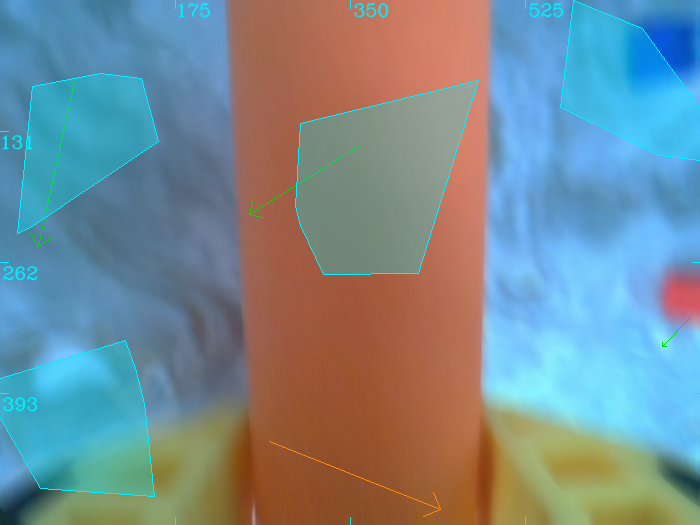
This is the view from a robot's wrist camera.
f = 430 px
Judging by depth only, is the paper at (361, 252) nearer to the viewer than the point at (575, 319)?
yes
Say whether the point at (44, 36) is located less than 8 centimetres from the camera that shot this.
no
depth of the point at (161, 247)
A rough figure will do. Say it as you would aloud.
fifteen centimetres
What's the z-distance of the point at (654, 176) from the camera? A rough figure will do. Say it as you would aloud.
twenty-eight centimetres
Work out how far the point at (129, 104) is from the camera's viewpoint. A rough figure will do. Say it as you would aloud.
fourteen centimetres
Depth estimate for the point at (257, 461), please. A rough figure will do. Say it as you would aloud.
seven centimetres
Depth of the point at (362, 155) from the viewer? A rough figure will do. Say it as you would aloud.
six centimetres
